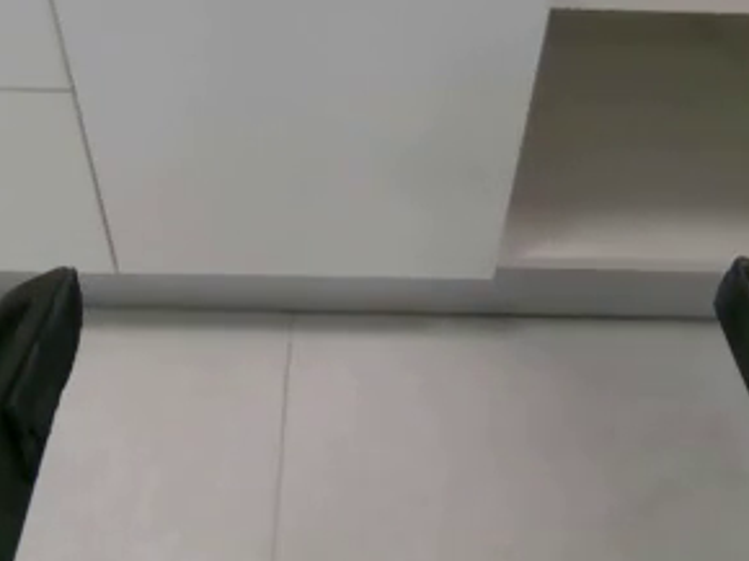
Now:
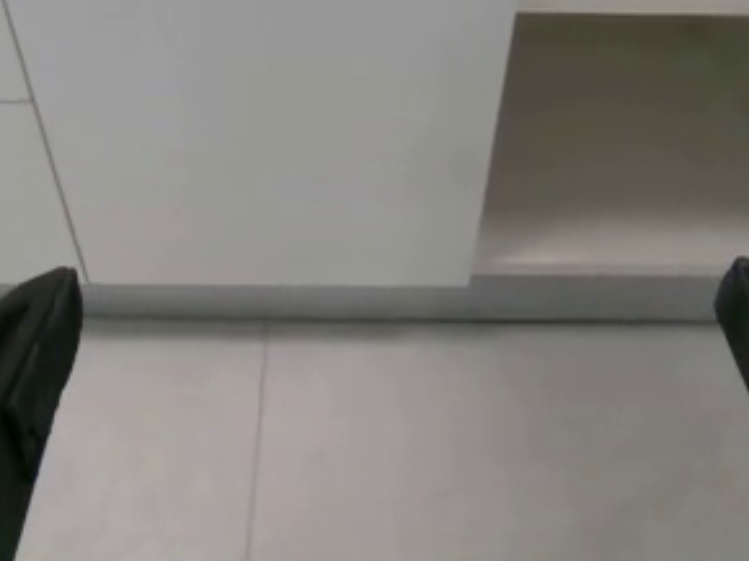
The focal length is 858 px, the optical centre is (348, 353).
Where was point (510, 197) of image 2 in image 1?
[537, 192]
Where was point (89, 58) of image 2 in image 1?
[129, 48]
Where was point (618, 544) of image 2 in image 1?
[639, 535]
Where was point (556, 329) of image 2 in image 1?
[577, 324]
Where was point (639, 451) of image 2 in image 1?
[659, 444]
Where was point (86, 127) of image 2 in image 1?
[123, 117]
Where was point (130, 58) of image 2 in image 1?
[170, 48]
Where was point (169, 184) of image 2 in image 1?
[202, 174]
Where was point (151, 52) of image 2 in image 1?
[190, 43]
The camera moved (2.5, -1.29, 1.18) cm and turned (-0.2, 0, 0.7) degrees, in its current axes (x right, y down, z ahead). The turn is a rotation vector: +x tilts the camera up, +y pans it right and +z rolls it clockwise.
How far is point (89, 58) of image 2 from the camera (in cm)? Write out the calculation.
Match in image 1: (129, 48)
Lens distortion: small
Corrected for the turn = (129, 48) rotated by (0.2, 0, -0.7) degrees = (125, 47)
Shift in x = 125 - 89 = 36 px
Pixels from centre = 125 - 348 = -223 px
Depth = (focal length * move right - pixels from centre * move ahead) / shift = (858 * 2.5 - (-223) * 1.18) / 36 = (2145 - (-263.14)) / 36 = 2408.14 / 36 = 66.9 cm
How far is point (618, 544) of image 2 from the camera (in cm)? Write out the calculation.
Match in image 1: (639, 535)
Lens distortion: small
Corrected for the turn = (639, 535) rotated by (0.2, 0, -0.7) degrees = (641, 528)
Shift in x = 641 - 618 = 23 px
Pixels from centre = 641 - 348 = 293 px
Depth = (focal length * move right - pixels from centre * move ahead) / shift = (858 * 2.5 - 293 * 1.18) / 23 = (2145 - 345.74) / 23 = 1799.26 / 23 = 78.2 cm
